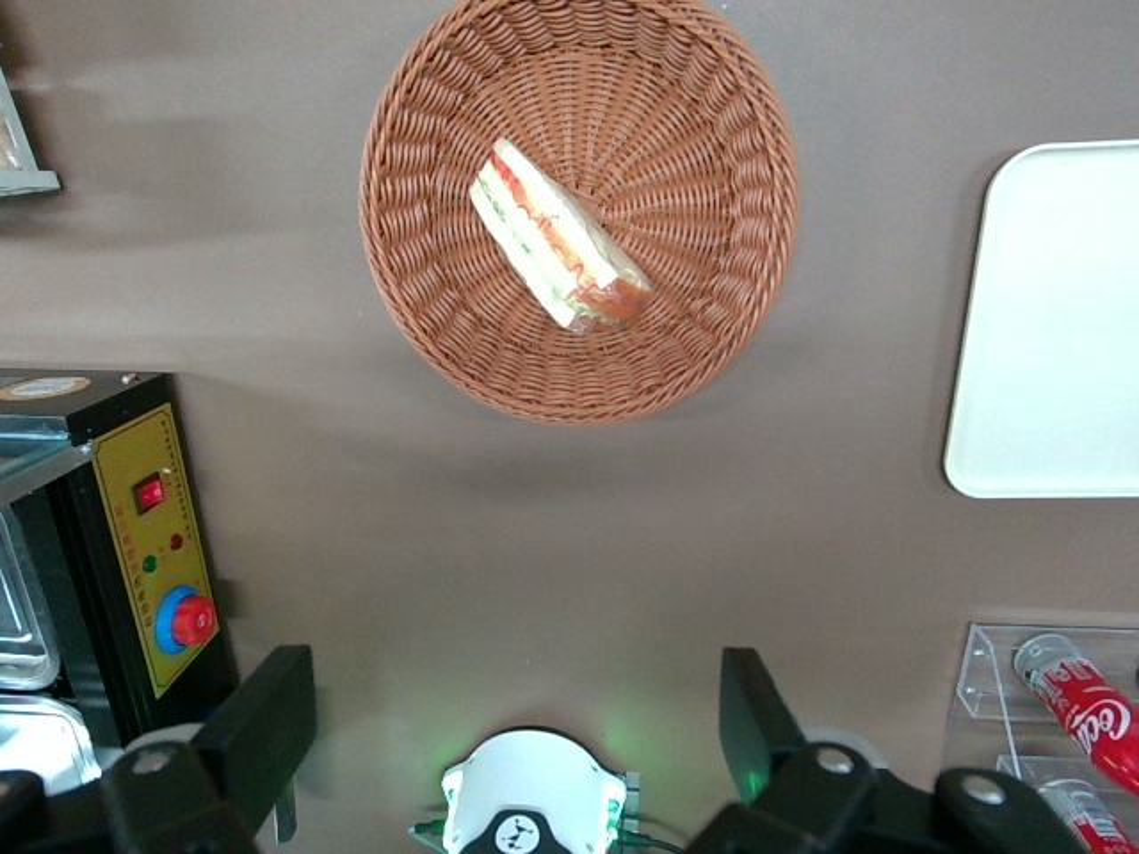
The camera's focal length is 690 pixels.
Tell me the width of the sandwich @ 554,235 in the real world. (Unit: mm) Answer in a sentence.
The width of the sandwich @ 554,235 is 56 mm.
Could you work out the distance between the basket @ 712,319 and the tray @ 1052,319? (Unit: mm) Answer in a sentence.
The direct distance between the basket @ 712,319 and the tray @ 1052,319 works out to 258 mm.
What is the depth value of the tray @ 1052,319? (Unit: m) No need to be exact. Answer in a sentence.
The tray @ 1052,319 sits 0.51 m from the camera.
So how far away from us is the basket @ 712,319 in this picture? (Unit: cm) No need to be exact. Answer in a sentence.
Measured from the camera, the basket @ 712,319 is 50 cm away.
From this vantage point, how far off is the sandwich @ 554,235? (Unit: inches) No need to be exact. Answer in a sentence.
The range from the camera to the sandwich @ 554,235 is 17 in.
